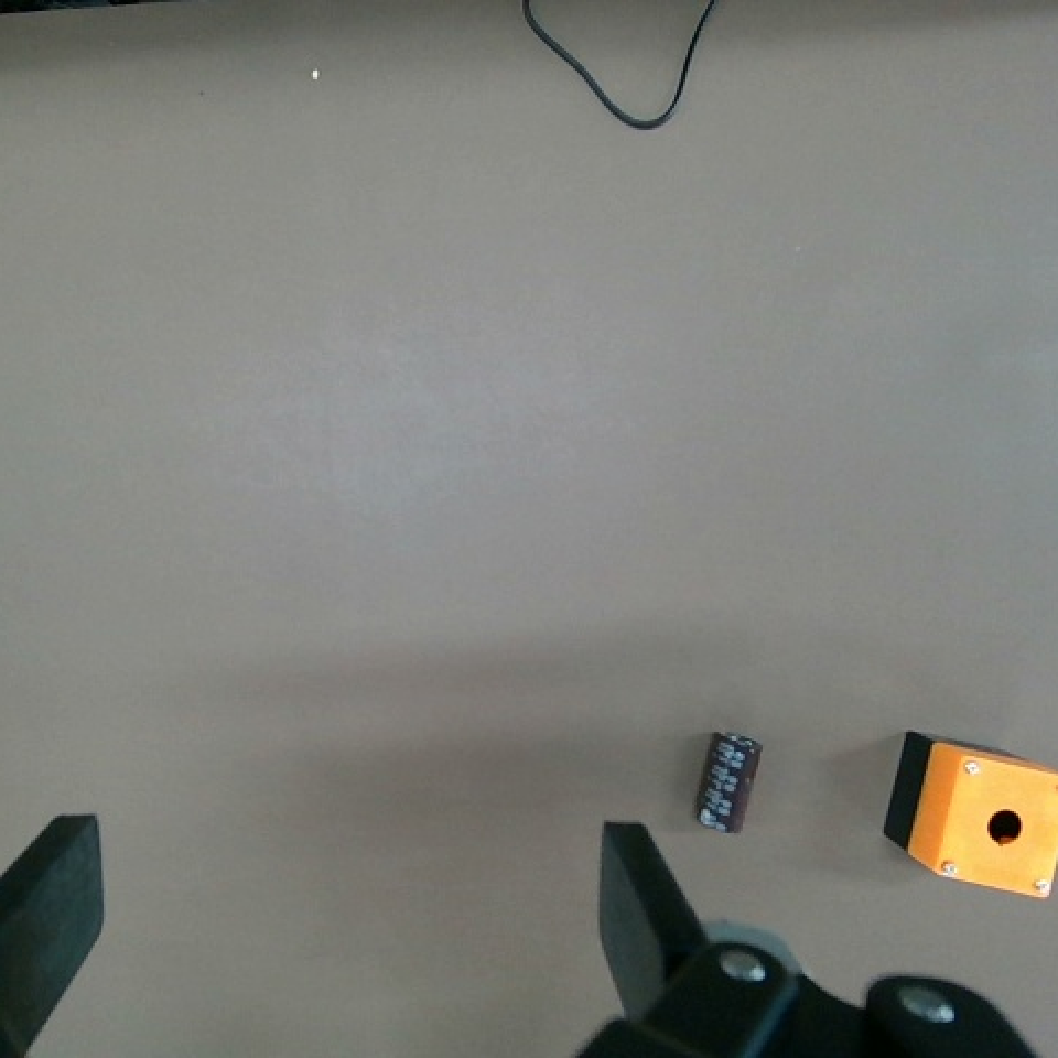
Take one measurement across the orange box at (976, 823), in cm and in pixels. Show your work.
Actual size ~ 8.2 cm
Edges: (963, 882), (993, 753)
Size in the image = sqrt((993 - 963)**2 + (882 - 753)**2) = 132 px
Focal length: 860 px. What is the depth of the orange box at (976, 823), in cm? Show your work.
Depth = focal length * actual size / size in the image = 860 * 8.2 / 132 = 53.4 cm
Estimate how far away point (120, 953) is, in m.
0.609
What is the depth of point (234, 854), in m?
0.604
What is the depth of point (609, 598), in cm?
59.0
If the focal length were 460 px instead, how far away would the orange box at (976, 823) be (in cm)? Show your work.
Depth = focal length * actual size / size in the image = 460 * 8.2 / 132 = 28.6 cm
